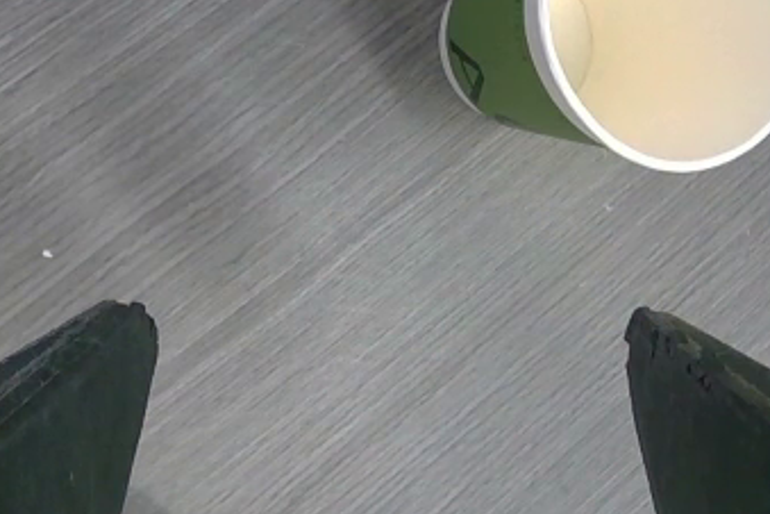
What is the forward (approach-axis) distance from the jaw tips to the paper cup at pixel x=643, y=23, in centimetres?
16.2 centimeters
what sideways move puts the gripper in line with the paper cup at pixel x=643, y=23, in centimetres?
8.6 centimeters right
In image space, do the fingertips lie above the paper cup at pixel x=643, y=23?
no
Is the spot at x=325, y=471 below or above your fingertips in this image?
below
